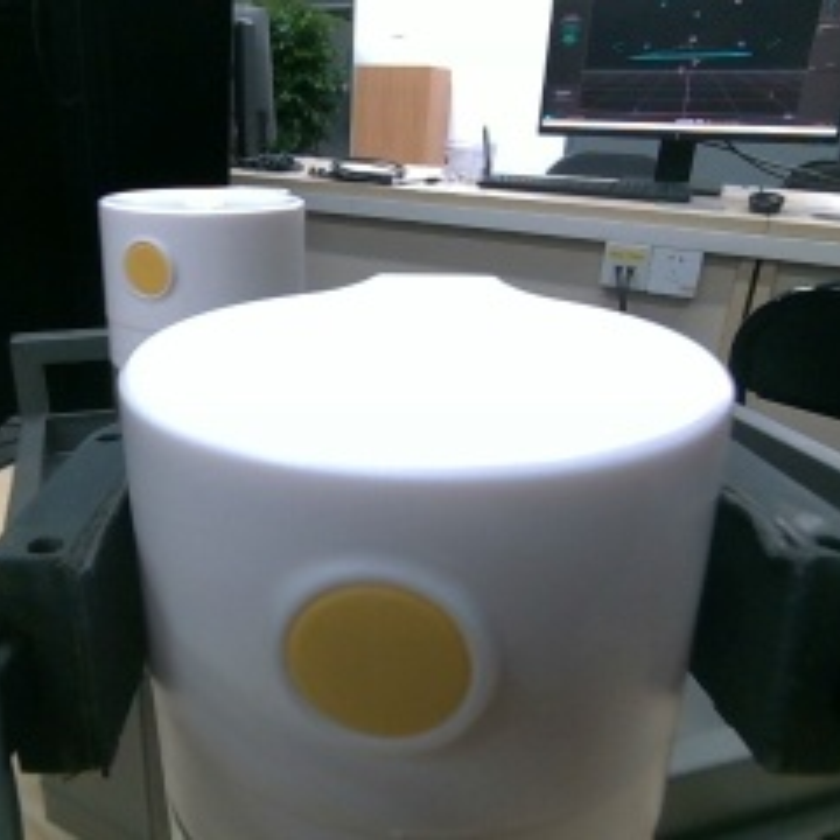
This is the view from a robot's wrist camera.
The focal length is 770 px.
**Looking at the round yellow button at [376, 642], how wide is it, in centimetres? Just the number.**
1.5

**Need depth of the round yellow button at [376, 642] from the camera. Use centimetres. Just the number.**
6.1

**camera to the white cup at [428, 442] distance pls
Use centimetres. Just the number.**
5.9

